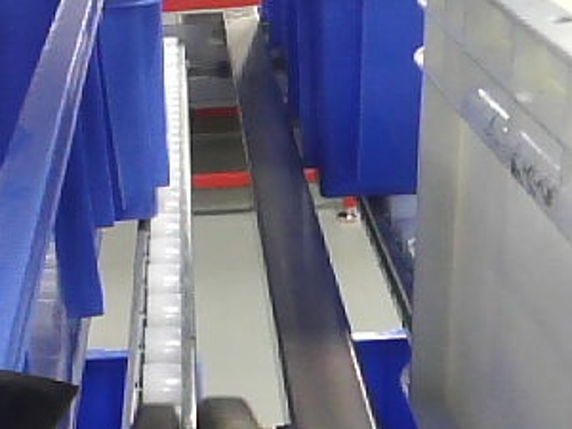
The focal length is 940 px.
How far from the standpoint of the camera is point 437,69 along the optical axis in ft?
1.201

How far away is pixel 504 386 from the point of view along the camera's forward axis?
0.357 metres

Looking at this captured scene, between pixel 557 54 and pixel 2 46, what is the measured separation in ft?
1.301

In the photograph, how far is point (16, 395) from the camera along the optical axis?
205mm

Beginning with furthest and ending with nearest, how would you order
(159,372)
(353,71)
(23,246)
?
(353,71) → (159,372) → (23,246)

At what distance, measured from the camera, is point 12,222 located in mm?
280

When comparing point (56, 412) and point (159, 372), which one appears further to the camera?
point (159, 372)

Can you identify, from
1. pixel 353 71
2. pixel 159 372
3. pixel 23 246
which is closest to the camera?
pixel 23 246

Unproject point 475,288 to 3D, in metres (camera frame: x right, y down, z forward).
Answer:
(0.072, 0.029, 0.371)

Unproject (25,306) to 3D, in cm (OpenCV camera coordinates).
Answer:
(-7.0, 2.5, 24.9)

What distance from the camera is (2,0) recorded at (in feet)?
1.806

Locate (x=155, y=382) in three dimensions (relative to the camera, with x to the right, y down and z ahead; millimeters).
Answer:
(-71, 92, 509)

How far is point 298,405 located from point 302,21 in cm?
27.5

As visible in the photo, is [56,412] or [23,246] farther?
[23,246]

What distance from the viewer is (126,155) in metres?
0.629

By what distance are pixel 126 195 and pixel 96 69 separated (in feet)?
0.378

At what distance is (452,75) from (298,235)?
25.5 cm

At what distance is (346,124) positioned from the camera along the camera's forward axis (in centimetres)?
64.2

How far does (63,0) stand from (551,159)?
306 millimetres

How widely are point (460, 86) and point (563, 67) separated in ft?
0.298

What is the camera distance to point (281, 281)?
1.783 feet

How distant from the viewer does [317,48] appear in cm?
60.9

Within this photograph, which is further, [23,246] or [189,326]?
[189,326]
